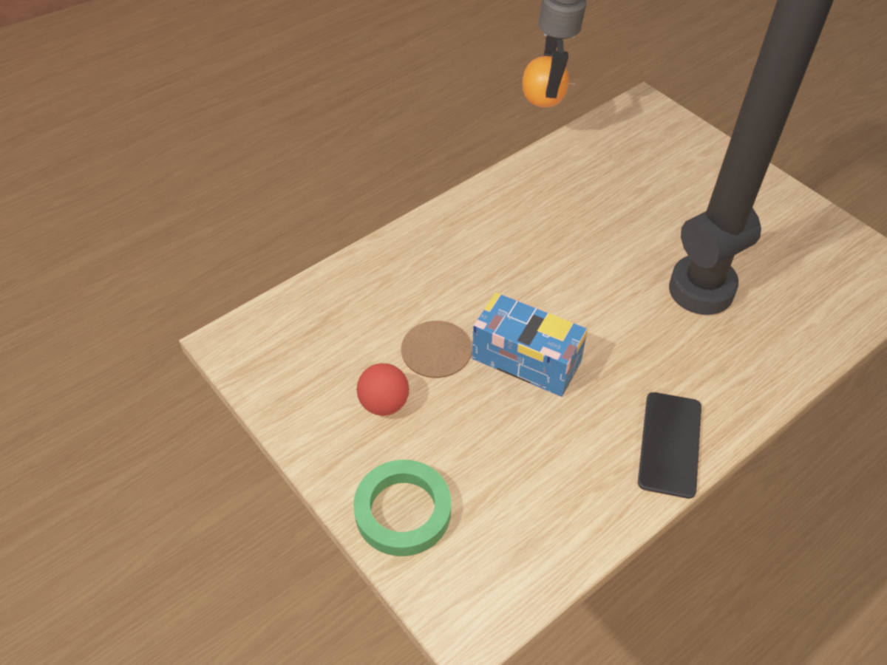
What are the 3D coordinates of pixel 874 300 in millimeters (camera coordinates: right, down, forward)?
(609, -45, 1276)

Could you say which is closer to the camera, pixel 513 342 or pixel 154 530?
pixel 513 342

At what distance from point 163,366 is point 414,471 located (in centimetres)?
141.7

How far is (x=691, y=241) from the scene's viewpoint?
119.2 cm

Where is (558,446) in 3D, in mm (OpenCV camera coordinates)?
(143, 143, 1128)

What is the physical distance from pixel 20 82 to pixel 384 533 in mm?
2676

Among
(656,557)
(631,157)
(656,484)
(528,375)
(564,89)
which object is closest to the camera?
(656,484)

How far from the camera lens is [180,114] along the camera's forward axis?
2.952 metres

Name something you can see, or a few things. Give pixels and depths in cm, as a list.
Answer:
- coaster (436, 349): 121.9 cm
- ball (383, 389): 110.9 cm

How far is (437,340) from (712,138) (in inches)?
24.47

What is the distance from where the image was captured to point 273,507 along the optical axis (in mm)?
2067

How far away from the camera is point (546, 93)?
1.344m

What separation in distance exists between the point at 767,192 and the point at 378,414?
728 millimetres

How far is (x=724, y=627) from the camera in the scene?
1.891 metres

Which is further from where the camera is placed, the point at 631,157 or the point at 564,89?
the point at 631,157

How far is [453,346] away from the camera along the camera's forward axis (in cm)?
122.1

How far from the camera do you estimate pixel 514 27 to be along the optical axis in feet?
10.679

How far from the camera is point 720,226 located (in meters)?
1.151
